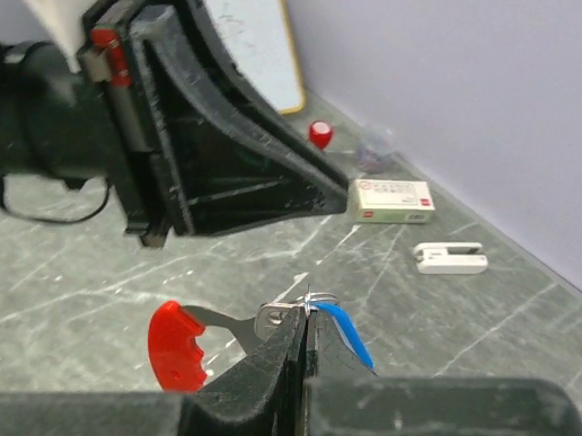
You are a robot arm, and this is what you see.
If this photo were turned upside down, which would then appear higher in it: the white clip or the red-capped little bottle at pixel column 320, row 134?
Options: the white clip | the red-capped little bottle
the white clip
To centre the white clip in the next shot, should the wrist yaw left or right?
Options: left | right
right
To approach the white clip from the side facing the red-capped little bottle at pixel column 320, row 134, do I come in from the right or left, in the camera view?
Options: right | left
left
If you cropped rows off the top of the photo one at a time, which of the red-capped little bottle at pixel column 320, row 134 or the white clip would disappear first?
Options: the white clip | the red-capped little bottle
the red-capped little bottle
